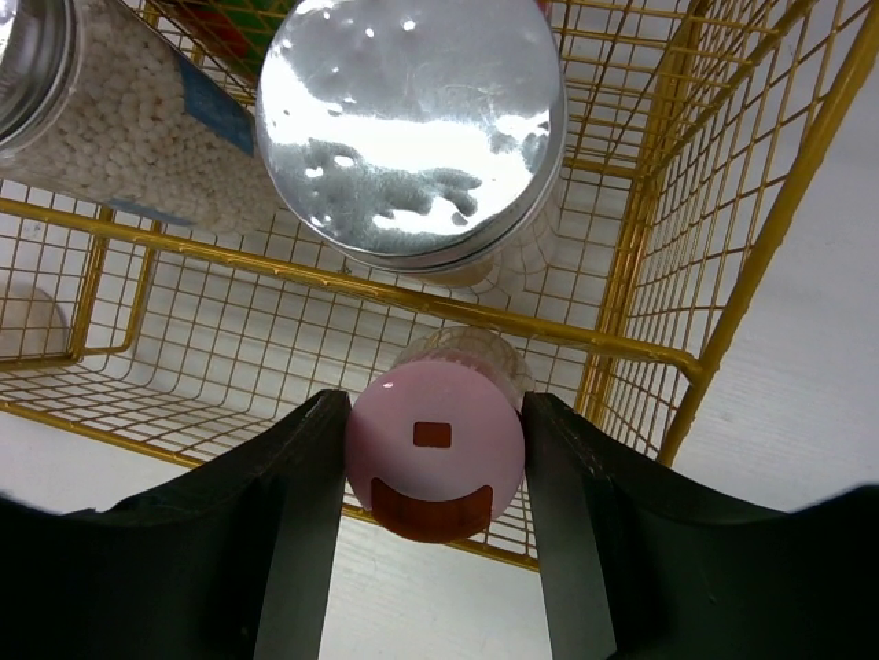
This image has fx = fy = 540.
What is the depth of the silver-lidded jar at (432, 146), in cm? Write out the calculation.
Actual size ≈ 5.6 cm
Edge pixels: (261, 146), (563, 146)
Size in the image = 563 − 261 = 302 px
Depth = focal length × actual size ÷ size in the image = 540 × 5.6 ÷ 302 = 10.0 cm
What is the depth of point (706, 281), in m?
0.26
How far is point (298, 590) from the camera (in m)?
0.10
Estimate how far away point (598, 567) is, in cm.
7.9
